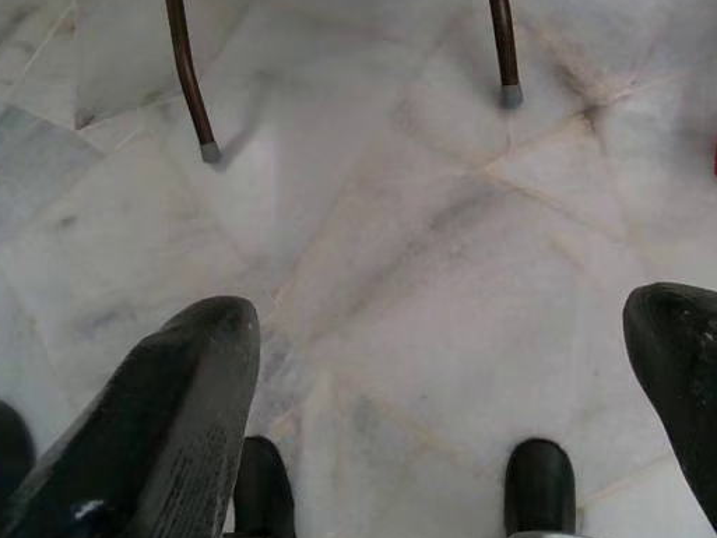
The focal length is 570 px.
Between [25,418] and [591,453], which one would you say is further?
[25,418]

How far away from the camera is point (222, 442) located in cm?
8.0

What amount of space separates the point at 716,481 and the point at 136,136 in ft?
2.917

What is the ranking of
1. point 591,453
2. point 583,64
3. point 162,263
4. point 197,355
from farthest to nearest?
point 162,263
point 583,64
point 591,453
point 197,355

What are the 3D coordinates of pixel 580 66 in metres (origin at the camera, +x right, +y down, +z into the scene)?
(0.267, -0.243, 0.672)

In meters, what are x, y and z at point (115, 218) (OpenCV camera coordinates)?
(-0.350, -0.071, 0.823)

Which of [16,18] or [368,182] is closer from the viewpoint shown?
[368,182]

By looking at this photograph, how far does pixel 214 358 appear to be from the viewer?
77mm

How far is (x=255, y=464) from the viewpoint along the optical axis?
25.40 inches

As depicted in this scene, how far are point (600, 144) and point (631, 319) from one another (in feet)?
2.006

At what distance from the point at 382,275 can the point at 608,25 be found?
0.410 metres

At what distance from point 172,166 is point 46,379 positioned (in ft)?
1.130

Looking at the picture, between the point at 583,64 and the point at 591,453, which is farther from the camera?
the point at 583,64

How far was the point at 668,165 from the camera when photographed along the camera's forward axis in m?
0.619

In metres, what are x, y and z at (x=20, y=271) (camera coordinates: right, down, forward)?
(-0.506, 0.005, 0.857)

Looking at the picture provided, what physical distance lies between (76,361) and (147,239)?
193 mm

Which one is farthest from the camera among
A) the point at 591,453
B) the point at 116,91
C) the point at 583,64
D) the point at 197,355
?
the point at 116,91

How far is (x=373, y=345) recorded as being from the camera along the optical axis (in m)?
0.665

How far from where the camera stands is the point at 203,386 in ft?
0.234

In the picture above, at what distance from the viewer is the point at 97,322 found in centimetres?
78.9

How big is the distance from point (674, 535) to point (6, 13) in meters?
1.228

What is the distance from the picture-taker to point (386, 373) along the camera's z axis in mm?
654

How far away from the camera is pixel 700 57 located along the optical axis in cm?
63.6
